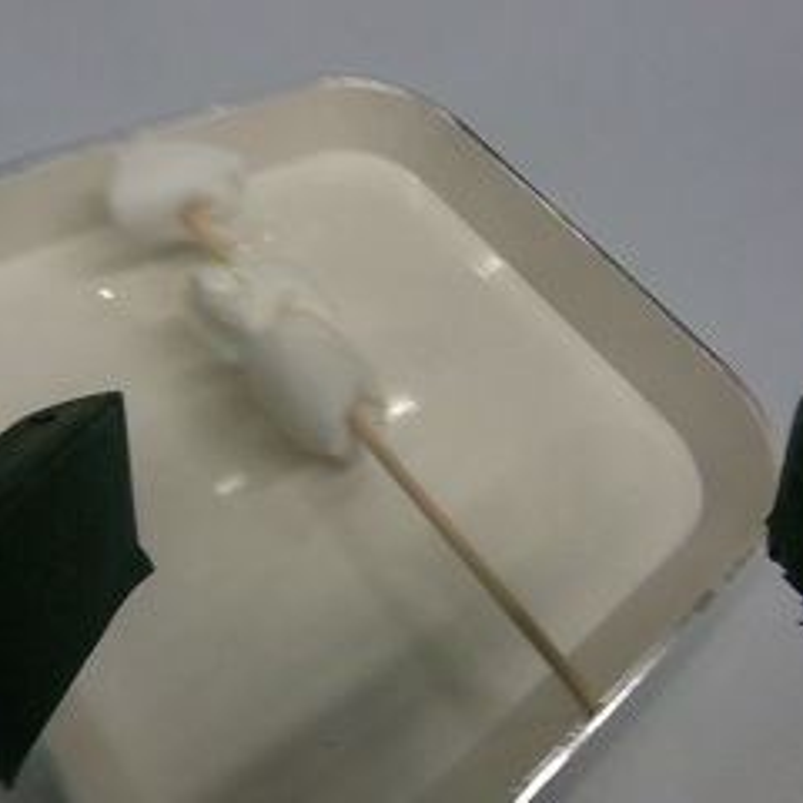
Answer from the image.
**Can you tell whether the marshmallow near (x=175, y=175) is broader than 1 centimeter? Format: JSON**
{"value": true}

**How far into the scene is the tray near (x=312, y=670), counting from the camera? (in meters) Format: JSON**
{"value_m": 0.126}

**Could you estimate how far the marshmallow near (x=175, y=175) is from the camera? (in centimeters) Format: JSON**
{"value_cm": 15.0}

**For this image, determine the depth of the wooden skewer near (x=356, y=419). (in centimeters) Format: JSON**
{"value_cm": 13.9}

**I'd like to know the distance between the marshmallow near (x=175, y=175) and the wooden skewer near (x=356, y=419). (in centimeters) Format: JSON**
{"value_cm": 6.4}

